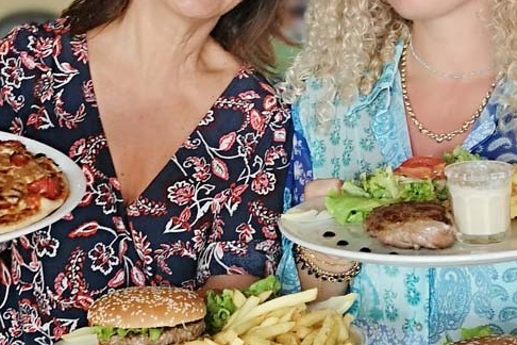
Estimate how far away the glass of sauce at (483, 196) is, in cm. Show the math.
Edge pixels: (479, 159), (479, 243)
Physical span ≈ 11.3 cm
Span in the image = 243 - 159 = 84 px
Focal length ≈ 1360 px
Distance = focal length × physical span / span in the image = 1360 × 11.3 / 84 = 183.0 cm
